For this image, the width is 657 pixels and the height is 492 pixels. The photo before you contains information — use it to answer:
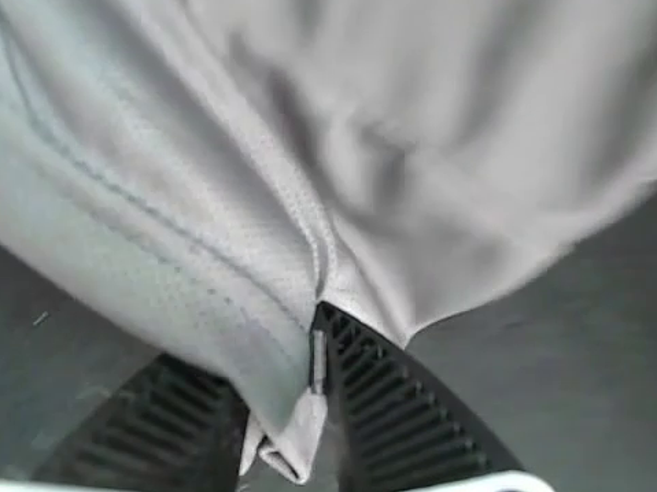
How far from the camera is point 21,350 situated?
0.588ft

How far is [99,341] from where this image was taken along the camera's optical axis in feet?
0.581

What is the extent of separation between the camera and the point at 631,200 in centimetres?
15.1

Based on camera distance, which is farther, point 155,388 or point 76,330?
point 76,330

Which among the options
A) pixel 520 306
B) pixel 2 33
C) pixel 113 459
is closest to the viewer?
pixel 113 459

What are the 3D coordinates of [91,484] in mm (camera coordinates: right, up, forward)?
(-31, -31, 82)

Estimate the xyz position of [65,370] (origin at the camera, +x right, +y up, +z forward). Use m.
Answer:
(-0.076, -0.036, 0.182)

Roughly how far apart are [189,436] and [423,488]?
3.5 cm

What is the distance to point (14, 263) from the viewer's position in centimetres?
16.6

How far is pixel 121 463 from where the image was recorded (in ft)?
0.283

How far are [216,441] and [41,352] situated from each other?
0.108 m

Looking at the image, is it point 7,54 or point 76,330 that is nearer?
point 7,54

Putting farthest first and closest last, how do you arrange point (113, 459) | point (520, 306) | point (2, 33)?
1. point (520, 306)
2. point (2, 33)
3. point (113, 459)

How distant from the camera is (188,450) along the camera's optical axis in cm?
9.1

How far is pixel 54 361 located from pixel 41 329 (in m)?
0.011

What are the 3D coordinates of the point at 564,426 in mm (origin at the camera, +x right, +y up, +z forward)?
(71, -54, 187)

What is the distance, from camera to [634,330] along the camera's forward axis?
0.561 feet

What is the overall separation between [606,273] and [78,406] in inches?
6.10

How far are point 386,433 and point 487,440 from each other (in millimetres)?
15

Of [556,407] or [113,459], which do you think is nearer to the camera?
[113,459]

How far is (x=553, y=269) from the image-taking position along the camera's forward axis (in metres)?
0.162

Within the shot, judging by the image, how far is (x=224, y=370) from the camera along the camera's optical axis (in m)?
0.113

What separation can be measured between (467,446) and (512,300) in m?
0.082
